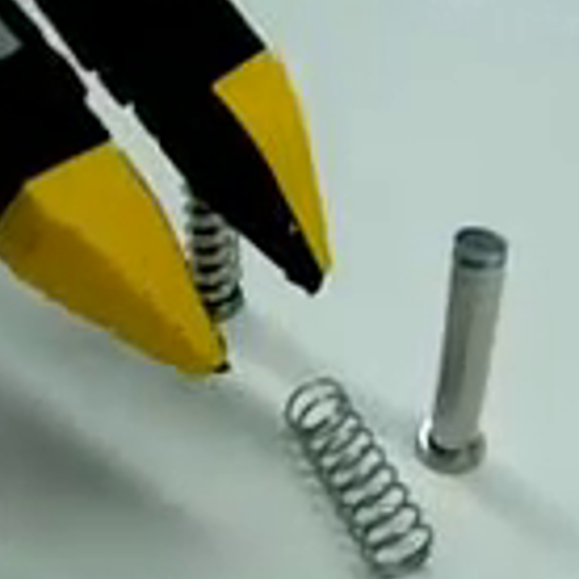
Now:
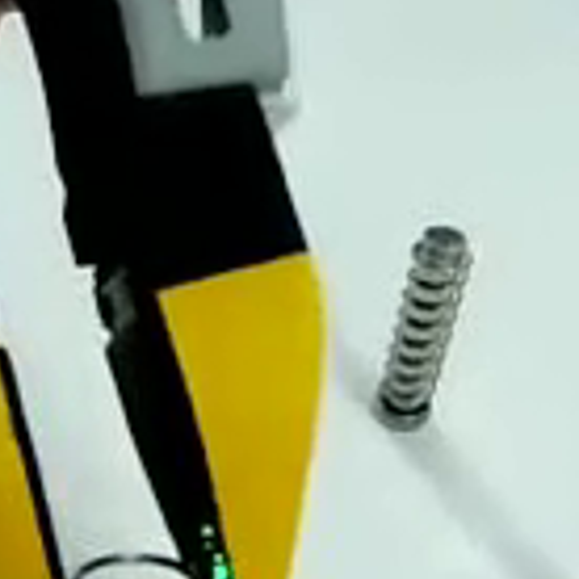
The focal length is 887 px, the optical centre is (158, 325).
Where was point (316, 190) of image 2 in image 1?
hidden
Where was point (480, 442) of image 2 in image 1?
[299, 315]
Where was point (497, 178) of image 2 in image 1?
hidden
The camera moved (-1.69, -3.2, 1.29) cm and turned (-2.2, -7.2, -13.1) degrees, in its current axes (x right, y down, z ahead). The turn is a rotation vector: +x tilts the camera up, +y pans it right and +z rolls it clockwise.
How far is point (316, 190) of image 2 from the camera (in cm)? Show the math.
In image 1: hidden, so can't triangulate
Estimated depth ≈ 34.2 cm
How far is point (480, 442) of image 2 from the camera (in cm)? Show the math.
In image 1: (299, 315)
Lens distortion: too large to triangulate
Estimated depth ≈ 23.3 cm
